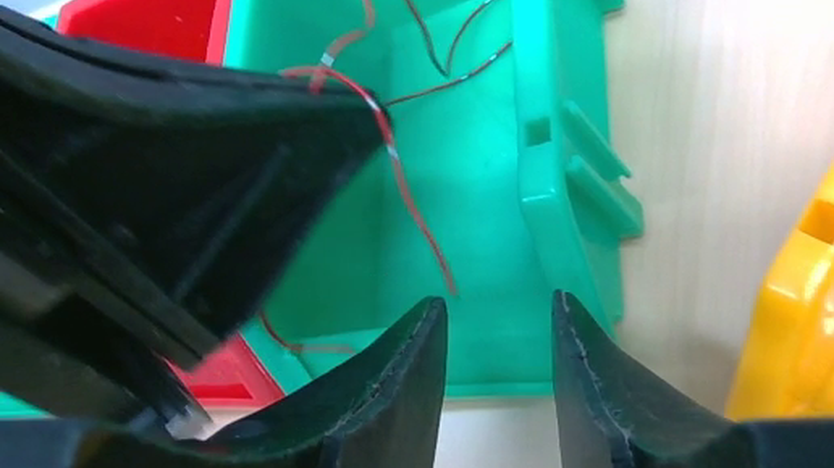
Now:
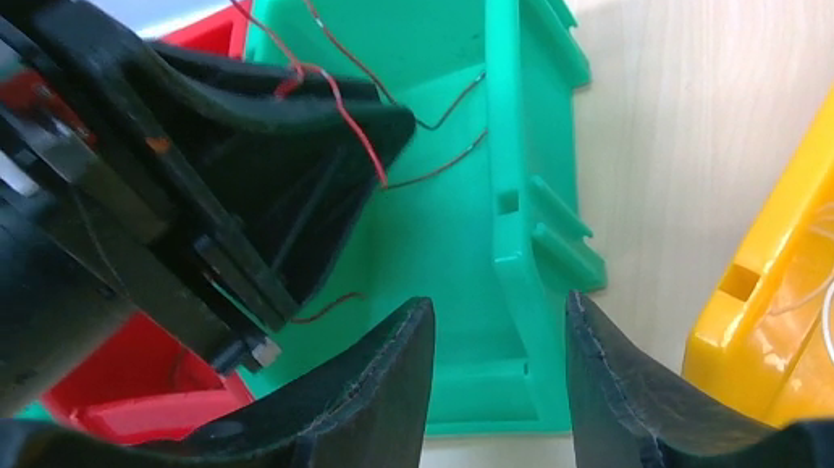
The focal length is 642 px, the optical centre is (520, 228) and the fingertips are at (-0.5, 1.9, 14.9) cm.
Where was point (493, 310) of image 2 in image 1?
[523, 257]
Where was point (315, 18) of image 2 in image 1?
out of view
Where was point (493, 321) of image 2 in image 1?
[523, 271]
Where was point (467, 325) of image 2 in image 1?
[494, 274]
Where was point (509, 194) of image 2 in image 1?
[540, 122]
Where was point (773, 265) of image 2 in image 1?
out of view
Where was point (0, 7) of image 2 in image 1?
out of view
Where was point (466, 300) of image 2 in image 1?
[492, 245]
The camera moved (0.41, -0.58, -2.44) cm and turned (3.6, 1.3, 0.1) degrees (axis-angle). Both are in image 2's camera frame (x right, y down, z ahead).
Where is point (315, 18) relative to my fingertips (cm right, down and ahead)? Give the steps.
Same point in image 1: out of view, so can't triangulate
Depth by eye ≈ 25.8 cm
Right of the camera = (x - centre x) * depth / focal length = (315 - 520) * 25.8 / 642 = -8.2 cm
Down from the camera = (y - centre y) * depth / focal length = (18 - 228) * 25.8 / 642 = -8.4 cm
From the fingertips = (right, down, depth) - fingertips = (-8.2, -8.4, 25.8) - (-0.5, 1.9, 14.9) = (-7.7, -10.3, 10.9) cm
Between the fingers? no
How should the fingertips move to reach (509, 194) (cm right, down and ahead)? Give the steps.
Same point in image 1: (540, 122)
Lens distortion: small
Corrected for the turn = (540, 122) rotated by (-3.6, -1.3, -0.1) degrees = (525, 163)
Disparity in y = 163 - 194 = -31 px
Pixels from centre = 163 - 228 = -65 px
Depth = (focal length * move down - pixels from centre * move ahead) / disparity = (642 * (-0.58) - (-65) * (-2.44)) / (-31) = (-372.36 - 158.6) / (-31) = -530.96 / (-31) = 17.1 cm
Right of the camera = (x - centre x) * depth / focal length = (509 - 520) * 17.1 / 642 = -0.3 cm
Down from the camera = (y - centre y) * depth / focal length = (194 - 228) * 17.1 / 642 = -0.9 cm
From the fingertips = (right, down, depth) - fingertips = (-0.3, -0.9, 17.1) - (-0.5, 1.9, 14.9) = (0.2, -2.8, 2.2) cm
Between the fingers? no
